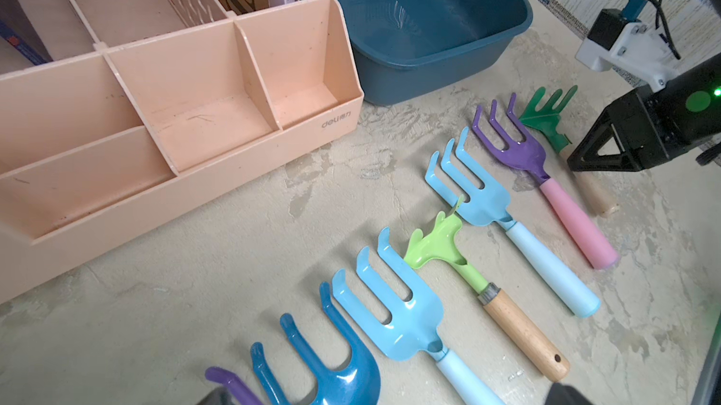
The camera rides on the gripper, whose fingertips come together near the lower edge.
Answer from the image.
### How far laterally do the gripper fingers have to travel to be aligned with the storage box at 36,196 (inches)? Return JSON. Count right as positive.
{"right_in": -8.2}

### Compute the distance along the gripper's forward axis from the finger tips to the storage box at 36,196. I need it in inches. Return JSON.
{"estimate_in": 4.3}

